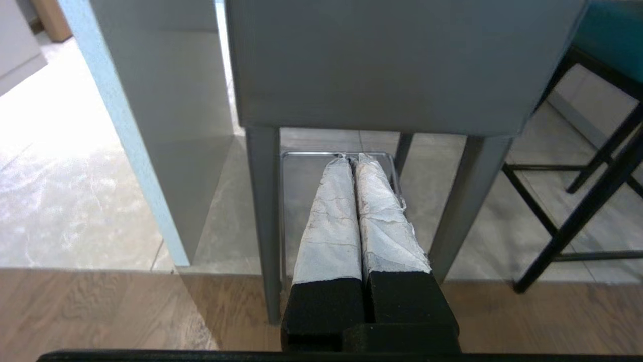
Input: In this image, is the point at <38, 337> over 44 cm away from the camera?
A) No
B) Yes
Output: B
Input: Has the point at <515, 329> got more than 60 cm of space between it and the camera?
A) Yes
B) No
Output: A
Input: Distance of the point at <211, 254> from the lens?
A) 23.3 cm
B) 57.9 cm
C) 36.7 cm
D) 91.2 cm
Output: D
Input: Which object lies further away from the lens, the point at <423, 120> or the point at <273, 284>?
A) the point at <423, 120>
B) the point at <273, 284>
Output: B
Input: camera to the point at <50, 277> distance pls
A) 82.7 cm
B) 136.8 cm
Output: A
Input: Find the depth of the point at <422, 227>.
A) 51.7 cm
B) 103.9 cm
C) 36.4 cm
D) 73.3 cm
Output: B
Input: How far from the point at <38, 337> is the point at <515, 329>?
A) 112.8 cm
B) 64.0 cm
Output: A
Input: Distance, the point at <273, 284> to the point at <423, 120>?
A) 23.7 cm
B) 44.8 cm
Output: B
